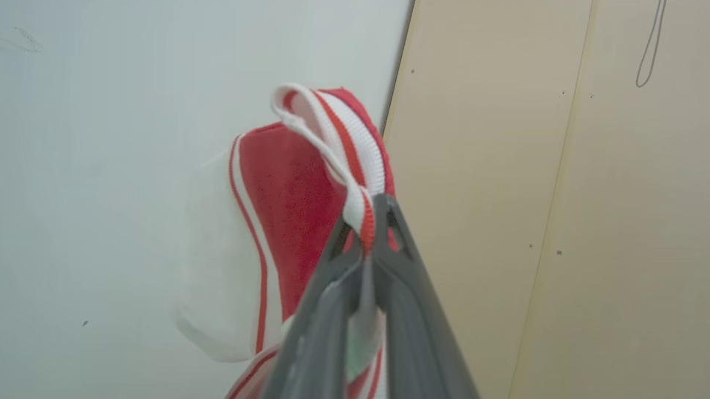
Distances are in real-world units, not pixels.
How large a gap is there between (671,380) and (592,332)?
0.439ft

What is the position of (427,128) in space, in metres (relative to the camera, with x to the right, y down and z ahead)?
(0.135, -0.131, 0.657)

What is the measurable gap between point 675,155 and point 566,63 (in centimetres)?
22.8

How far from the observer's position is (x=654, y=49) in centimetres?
55.6

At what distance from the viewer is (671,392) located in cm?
50.8

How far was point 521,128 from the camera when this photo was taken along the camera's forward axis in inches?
23.96

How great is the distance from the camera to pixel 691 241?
1.709 feet

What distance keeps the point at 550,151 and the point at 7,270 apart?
0.74 m

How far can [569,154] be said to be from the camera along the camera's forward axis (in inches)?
22.91

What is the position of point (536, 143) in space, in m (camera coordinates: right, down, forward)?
(0.310, -0.096, 0.599)

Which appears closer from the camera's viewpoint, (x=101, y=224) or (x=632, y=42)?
(x=101, y=224)

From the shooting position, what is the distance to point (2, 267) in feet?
1.15

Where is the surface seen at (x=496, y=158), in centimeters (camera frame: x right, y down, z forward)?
(24.8, -7.2, 61.7)

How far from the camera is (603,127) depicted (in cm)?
57.1

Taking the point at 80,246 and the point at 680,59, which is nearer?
the point at 80,246

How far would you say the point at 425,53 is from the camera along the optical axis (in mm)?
676

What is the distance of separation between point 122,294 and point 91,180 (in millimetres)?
168

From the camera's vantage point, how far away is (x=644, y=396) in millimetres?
514

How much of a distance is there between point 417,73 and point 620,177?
390 millimetres

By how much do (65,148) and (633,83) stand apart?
2.636 feet

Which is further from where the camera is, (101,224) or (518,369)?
(518,369)
